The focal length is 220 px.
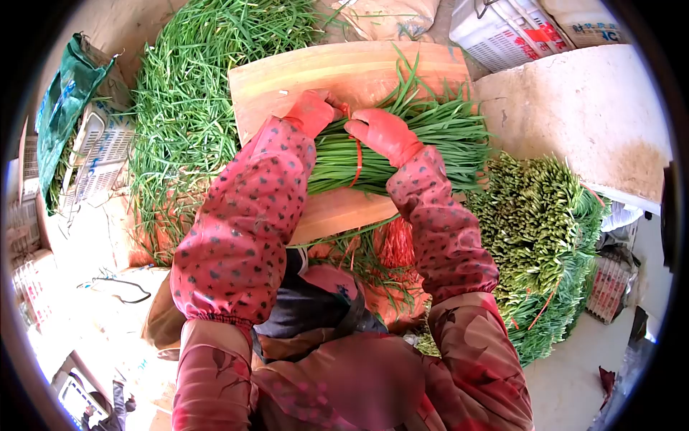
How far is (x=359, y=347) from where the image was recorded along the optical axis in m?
0.250

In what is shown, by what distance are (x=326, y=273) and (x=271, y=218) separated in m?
0.511

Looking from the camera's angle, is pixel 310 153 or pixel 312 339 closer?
pixel 310 153

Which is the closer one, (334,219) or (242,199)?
(242,199)

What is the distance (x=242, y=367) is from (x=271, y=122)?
10.37 inches

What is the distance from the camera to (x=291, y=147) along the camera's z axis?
24.9 cm

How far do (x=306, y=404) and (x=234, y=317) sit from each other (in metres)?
0.128

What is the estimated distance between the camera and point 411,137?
0.289 m

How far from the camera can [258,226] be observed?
233 mm

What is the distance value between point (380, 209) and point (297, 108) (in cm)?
26.9

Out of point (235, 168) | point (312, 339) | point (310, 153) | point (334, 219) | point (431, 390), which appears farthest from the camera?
point (334, 219)

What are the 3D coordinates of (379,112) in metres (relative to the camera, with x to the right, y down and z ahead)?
(0.056, -0.157, 0.301)

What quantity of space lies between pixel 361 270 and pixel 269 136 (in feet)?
2.047

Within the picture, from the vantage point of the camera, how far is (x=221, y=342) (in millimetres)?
152

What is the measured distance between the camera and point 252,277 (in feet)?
0.694

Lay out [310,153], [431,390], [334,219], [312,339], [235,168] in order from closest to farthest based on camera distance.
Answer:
[431,390]
[235,168]
[310,153]
[312,339]
[334,219]

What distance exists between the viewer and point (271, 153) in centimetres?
24.6

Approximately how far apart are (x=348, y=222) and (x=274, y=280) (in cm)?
24.0

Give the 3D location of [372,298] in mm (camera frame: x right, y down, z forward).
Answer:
(120, 321, 825)

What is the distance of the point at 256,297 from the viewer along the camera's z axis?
191 millimetres

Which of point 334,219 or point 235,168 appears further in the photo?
point 334,219

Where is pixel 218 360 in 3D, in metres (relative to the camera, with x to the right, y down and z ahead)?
(-0.108, 0.124, 0.139)

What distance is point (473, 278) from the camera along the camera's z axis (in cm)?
24.7
